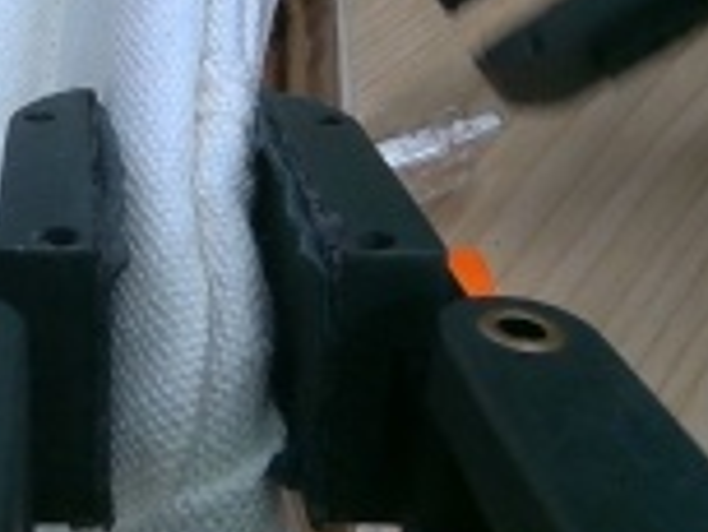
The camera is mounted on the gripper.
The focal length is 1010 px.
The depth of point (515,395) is 7.4 cm.
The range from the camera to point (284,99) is 11.5 cm.
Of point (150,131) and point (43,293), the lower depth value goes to point (43,293).
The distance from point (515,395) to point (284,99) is 5.3 cm.
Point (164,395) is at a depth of 9.3 cm.
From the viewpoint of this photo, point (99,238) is 8.5 cm away.
